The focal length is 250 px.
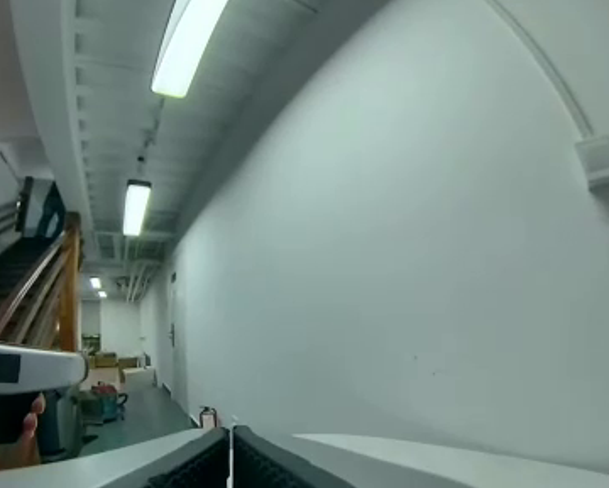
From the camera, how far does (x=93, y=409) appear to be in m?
1.776

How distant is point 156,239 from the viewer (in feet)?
11.015

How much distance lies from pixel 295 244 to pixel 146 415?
2.950 meters

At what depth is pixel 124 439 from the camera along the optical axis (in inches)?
62.18

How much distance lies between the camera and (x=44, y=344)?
1.216 m

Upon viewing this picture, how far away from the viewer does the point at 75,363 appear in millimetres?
121

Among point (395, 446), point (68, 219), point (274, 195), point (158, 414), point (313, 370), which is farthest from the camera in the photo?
point (158, 414)

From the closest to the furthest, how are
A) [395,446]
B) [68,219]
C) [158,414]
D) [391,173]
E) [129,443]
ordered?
[395,446], [391,173], [129,443], [68,219], [158,414]

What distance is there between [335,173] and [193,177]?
198.4 centimetres

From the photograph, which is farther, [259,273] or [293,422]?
[259,273]

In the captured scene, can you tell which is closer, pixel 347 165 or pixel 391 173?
pixel 391 173

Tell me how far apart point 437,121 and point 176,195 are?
9.089 ft

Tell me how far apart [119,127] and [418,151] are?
202.2 centimetres

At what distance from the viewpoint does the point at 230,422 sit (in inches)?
57.47

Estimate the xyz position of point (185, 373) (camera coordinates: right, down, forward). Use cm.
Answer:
(-135.3, 149.7, 250.6)

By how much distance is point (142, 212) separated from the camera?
231.2 cm

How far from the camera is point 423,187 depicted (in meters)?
0.756

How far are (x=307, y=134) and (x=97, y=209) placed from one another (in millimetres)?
2825

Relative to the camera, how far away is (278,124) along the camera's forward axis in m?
1.424

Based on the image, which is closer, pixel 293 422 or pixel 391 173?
pixel 391 173

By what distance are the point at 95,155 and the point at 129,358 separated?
3.495 metres

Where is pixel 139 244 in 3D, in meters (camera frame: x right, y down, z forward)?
(-2.565, -0.084, 3.539)

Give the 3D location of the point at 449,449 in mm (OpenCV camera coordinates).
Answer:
(390, 464, 491)
